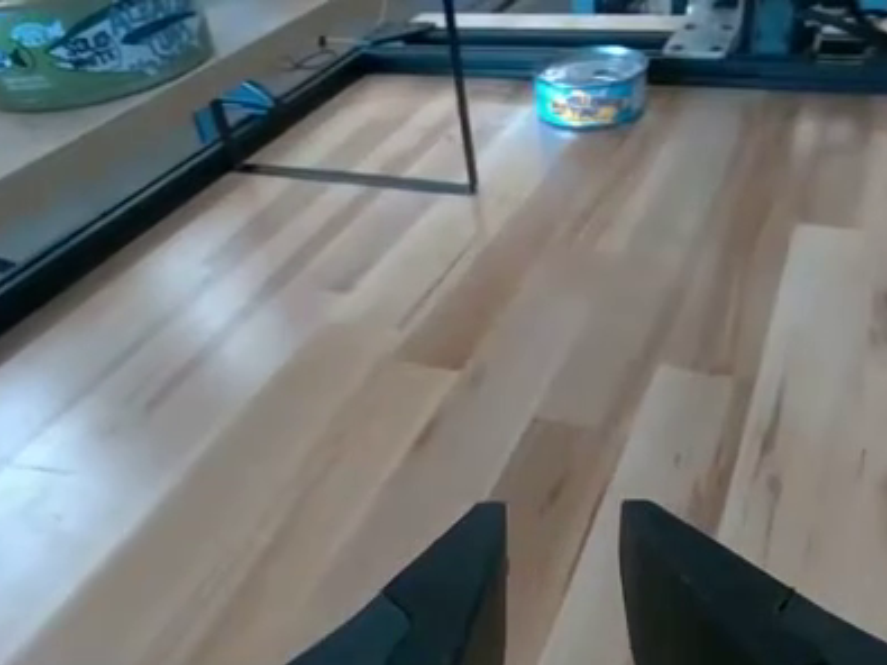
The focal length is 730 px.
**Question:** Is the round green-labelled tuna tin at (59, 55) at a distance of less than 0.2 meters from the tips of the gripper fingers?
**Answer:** No

